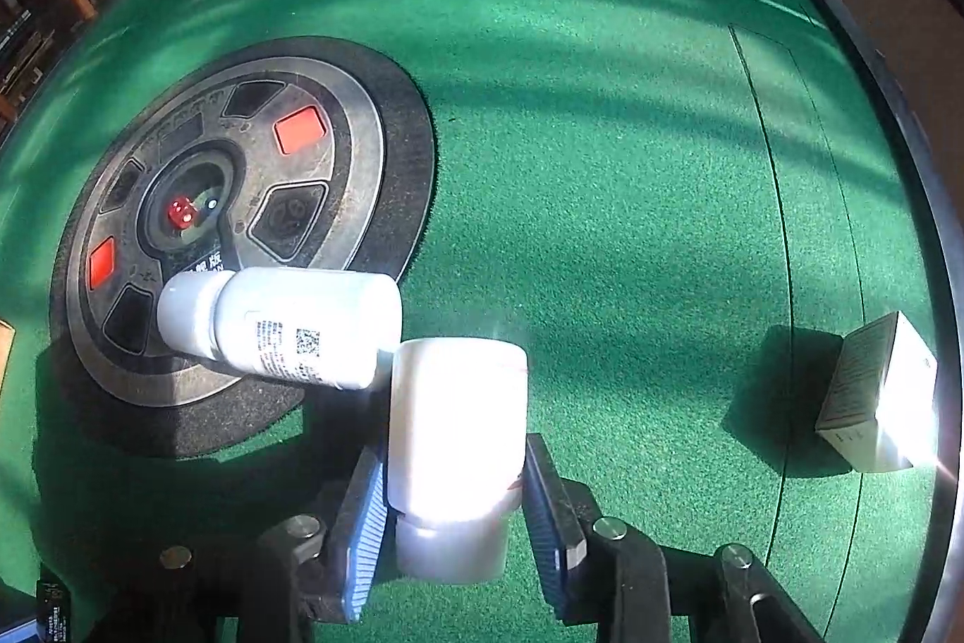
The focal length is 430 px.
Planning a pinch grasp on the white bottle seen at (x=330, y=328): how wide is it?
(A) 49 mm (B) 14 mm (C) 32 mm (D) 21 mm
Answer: C
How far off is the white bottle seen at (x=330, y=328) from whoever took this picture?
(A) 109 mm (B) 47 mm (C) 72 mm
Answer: A
